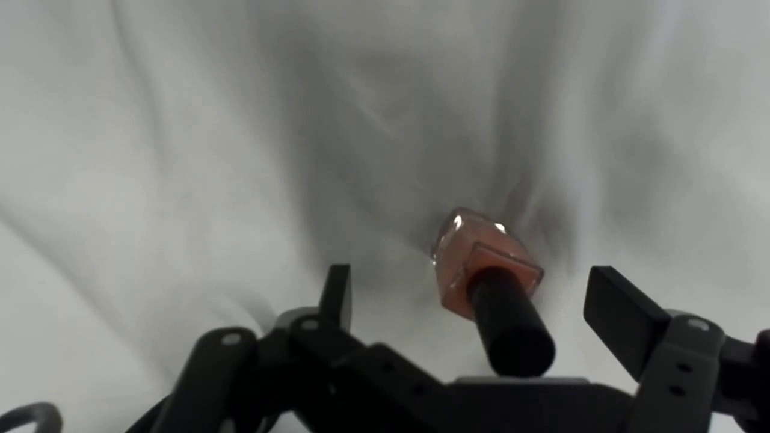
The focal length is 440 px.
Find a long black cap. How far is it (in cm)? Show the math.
Position in the image: (512, 328)
Edge pixels: (482, 340), (536, 310)
Size in pixels = sqrt((536 - 482)^2 + (340 - 310)^2) = 62 px
True size: about 1.7 cm
Distance from the camera = focal length * true size / size in pixels = 440 * 1.7 / 62 = 12.1 cm
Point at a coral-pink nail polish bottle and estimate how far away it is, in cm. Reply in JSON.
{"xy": [454, 273], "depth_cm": 15.2}
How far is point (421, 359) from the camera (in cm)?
20.7
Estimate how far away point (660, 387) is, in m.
0.085
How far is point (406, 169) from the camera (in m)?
0.178
